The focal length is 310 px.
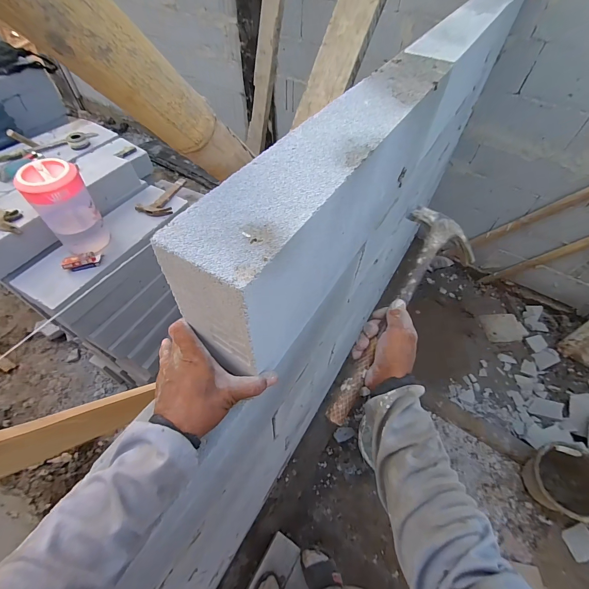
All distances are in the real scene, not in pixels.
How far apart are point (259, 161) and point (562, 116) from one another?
1.757 m

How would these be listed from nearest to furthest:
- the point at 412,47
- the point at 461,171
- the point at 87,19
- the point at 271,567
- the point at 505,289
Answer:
the point at 87,19 < the point at 412,47 < the point at 271,567 < the point at 461,171 < the point at 505,289

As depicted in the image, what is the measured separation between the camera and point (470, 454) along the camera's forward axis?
1485mm

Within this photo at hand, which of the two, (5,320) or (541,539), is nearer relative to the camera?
(541,539)

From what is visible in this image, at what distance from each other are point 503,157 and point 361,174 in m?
1.743

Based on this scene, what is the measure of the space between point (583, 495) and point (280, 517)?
1.240 m

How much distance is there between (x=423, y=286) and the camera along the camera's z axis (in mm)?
2062

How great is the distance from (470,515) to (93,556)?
0.339 m

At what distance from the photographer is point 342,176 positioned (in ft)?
1.024

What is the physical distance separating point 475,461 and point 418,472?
1.473 m

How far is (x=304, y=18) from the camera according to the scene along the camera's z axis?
1.726 m

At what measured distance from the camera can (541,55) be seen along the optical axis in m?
1.309

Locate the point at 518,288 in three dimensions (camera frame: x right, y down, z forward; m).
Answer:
(1.485, -0.039, 2.034)

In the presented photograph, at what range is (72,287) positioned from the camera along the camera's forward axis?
0.979m

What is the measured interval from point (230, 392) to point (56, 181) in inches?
35.58

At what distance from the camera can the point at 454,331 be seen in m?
1.921

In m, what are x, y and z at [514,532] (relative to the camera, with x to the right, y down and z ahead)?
(0.929, 1.000, 1.293)

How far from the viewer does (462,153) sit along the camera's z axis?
5.671 feet

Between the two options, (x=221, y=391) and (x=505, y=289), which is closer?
(x=221, y=391)

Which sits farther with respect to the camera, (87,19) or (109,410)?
(109,410)

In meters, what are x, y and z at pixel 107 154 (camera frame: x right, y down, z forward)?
(-0.862, -0.644, 1.412)

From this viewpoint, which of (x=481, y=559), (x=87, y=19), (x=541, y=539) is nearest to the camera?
(x=87, y=19)

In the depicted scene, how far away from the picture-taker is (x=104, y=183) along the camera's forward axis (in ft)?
3.745
